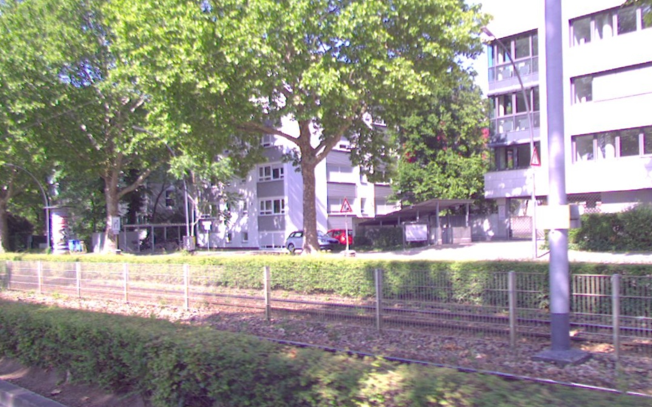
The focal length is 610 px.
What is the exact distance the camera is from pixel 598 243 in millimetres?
24094

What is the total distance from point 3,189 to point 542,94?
79.8m

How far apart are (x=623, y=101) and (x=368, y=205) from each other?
30.0 meters

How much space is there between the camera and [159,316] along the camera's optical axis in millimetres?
11850

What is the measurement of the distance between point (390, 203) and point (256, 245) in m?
12.8

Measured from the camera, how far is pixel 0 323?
7234 millimetres

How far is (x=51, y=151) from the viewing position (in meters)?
44.7

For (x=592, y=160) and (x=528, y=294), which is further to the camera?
(x=592, y=160)

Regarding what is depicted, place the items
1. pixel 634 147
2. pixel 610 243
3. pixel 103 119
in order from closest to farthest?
pixel 610 243 < pixel 634 147 < pixel 103 119

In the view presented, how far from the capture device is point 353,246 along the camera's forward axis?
36.9 m

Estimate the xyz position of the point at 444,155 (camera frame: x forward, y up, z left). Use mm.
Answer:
(53500, 4154, -10680)

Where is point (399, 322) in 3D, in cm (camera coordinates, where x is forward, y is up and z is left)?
(932, -181, -116)

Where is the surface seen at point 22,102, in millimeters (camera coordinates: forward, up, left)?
(44513, 6570, 20447)

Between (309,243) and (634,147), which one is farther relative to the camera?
(634,147)

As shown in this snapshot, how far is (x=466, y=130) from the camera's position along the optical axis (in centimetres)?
5309

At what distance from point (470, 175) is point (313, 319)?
43596 mm

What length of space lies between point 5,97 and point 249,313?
117 ft

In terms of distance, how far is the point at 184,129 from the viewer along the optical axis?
28573 mm

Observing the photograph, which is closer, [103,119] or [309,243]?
[309,243]

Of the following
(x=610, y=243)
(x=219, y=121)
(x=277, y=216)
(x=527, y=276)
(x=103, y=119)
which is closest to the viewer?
(x=527, y=276)

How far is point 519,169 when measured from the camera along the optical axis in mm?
36551

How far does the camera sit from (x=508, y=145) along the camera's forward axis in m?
37.1

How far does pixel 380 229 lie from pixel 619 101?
15844 mm
